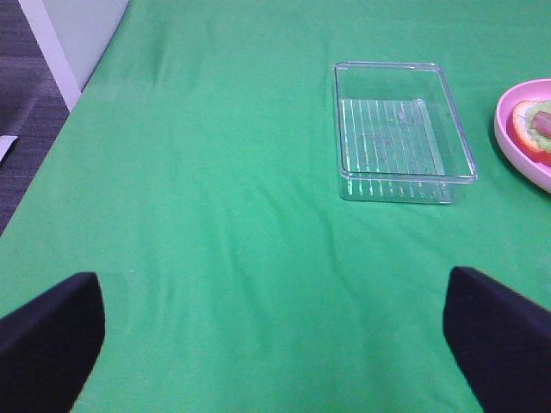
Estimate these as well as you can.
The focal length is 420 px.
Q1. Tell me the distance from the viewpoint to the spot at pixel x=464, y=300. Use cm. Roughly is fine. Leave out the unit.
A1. 11

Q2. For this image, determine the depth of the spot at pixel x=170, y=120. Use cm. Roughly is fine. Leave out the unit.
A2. 54

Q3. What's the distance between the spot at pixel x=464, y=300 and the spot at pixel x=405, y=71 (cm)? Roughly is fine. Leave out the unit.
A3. 48

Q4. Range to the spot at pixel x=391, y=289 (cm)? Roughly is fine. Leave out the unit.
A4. 39

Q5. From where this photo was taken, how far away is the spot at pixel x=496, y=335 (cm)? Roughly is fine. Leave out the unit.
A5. 10

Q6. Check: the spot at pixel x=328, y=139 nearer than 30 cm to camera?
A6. No

